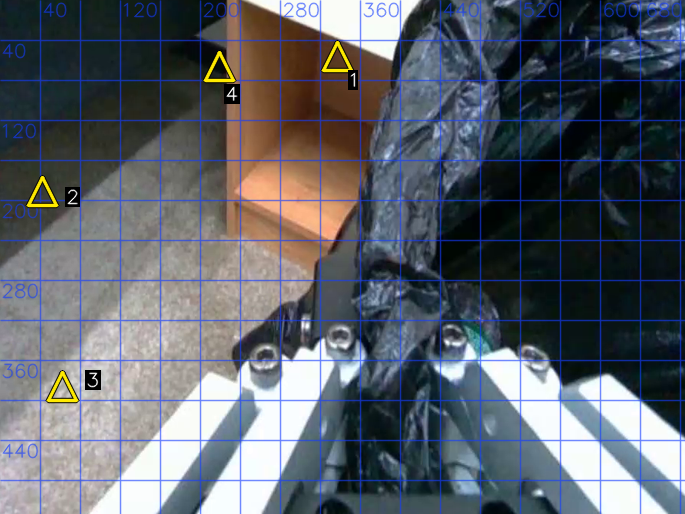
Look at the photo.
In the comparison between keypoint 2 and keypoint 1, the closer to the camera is keypoint 2.
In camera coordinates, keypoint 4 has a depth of 91.5 centimetres.
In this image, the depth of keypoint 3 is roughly 41.7 centimetres.
